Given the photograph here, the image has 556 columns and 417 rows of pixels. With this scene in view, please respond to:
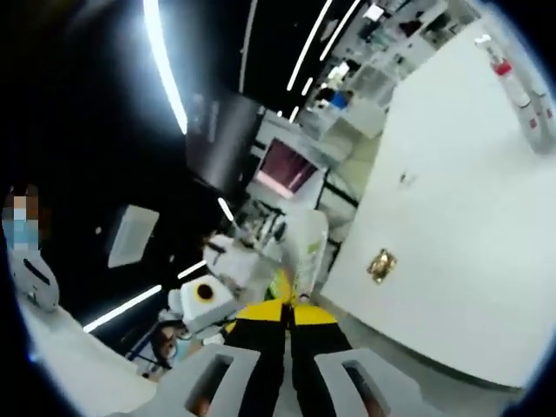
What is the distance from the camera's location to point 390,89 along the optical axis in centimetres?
130.5

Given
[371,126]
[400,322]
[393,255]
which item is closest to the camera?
[400,322]

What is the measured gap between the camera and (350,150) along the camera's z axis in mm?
3335

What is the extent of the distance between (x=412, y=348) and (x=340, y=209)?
1948 millimetres

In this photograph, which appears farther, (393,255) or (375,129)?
(375,129)

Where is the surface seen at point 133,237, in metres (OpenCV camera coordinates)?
(-2.159, 0.278, 1.850)

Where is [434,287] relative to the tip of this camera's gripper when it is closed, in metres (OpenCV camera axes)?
(0.203, 0.048, 0.067)

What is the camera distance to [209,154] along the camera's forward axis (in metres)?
0.78

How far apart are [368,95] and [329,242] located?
1636 mm

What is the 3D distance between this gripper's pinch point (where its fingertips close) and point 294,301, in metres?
0.04

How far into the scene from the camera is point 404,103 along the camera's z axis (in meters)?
0.57

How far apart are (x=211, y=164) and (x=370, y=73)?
5.514ft

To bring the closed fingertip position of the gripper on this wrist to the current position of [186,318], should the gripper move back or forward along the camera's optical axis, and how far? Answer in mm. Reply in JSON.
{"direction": "forward", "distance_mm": 41}

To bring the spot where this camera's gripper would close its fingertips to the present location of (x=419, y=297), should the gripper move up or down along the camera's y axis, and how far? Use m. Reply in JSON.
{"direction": "down", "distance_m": 0.068}

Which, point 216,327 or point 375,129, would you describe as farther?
point 375,129

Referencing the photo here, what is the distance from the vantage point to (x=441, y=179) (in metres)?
0.27

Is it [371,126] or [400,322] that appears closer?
[400,322]

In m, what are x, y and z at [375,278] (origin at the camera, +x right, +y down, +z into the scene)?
(0.177, 0.126, 0.336)

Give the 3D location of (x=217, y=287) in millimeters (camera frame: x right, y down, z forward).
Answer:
(-92, 90, 210)

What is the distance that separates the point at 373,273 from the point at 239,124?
62.4 cm

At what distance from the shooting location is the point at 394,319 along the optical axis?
0.760 ft

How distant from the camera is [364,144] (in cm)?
299.9

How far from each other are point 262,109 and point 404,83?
81.5cm

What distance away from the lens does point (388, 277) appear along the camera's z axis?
303 mm

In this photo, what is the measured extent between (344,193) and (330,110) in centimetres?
253.1

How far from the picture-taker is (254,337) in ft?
0.20

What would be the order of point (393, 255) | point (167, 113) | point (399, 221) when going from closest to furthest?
point (393, 255), point (399, 221), point (167, 113)
